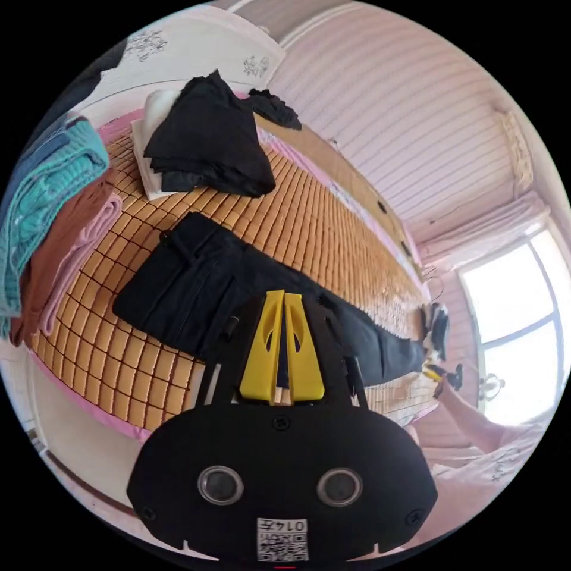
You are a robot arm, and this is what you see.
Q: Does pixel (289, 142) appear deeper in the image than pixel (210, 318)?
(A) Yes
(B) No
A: A
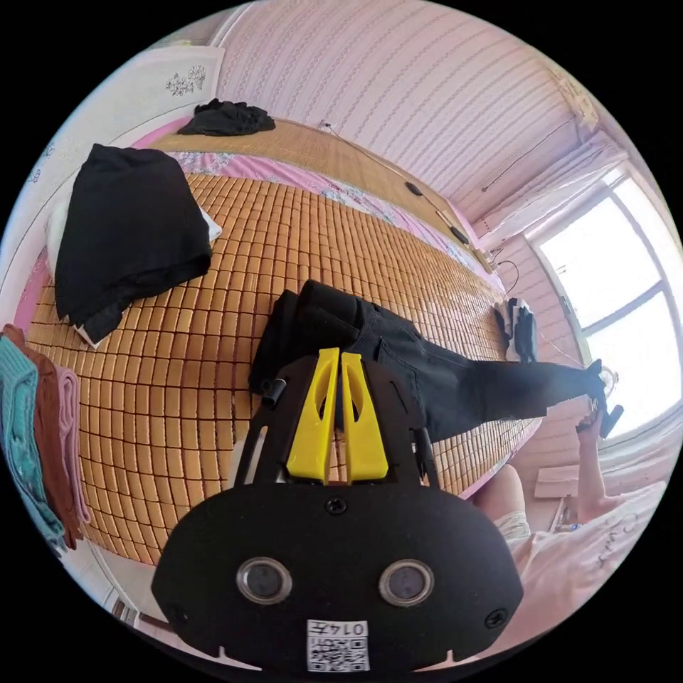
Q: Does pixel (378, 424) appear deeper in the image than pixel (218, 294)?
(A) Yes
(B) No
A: B
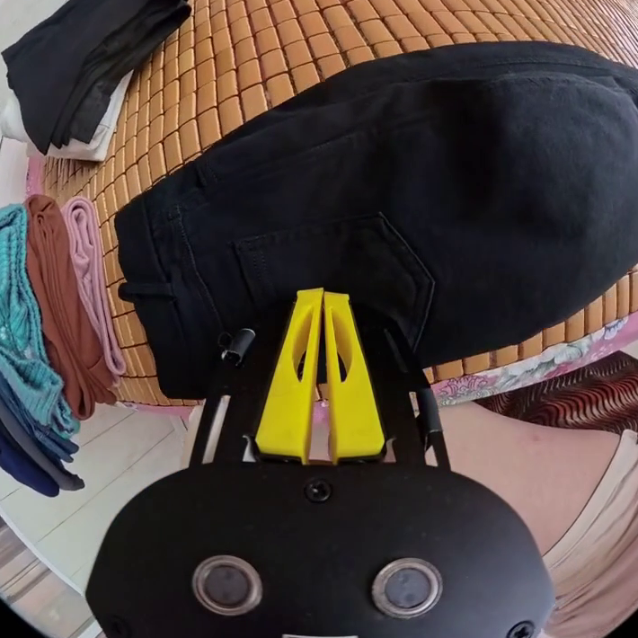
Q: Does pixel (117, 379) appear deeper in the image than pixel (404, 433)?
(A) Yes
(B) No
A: A
